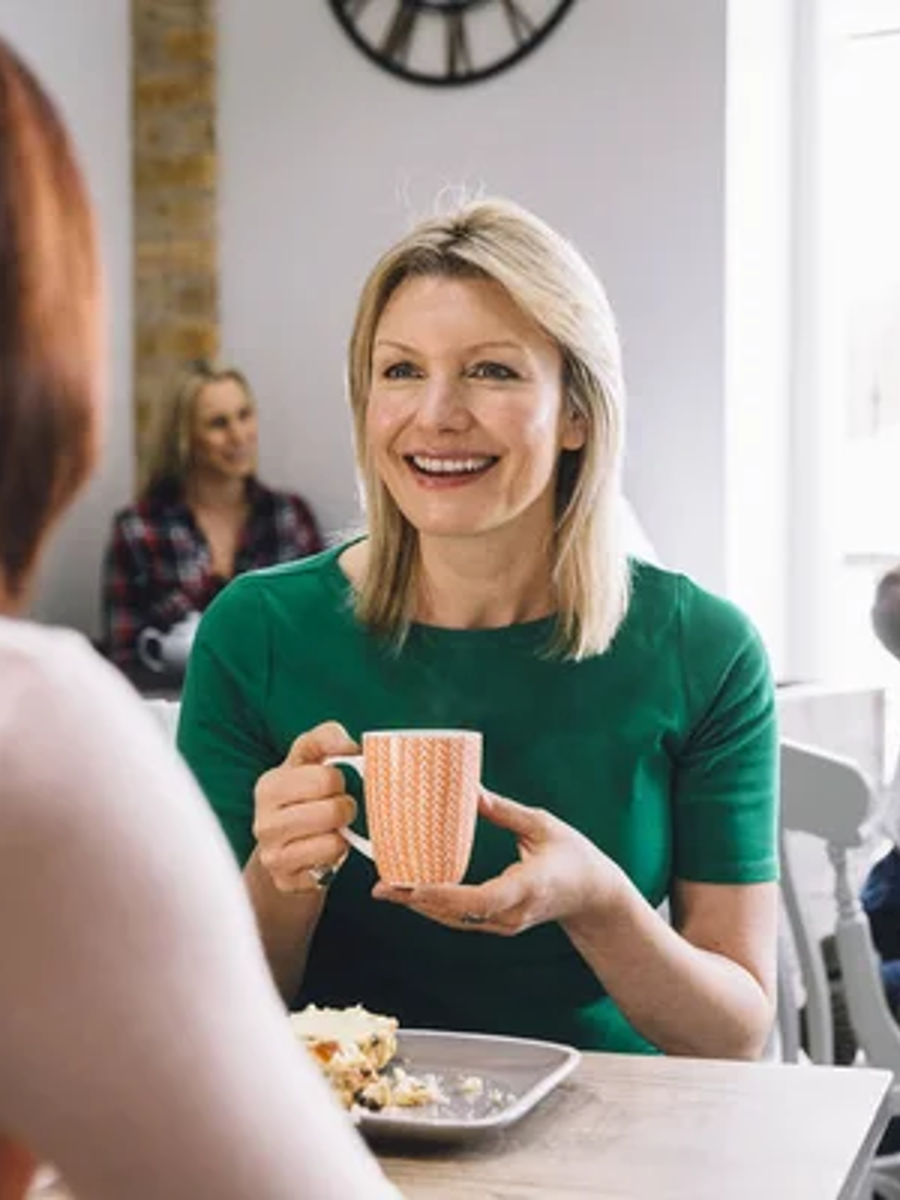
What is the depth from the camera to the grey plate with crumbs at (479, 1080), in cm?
116.7
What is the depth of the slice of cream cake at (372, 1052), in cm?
113.6
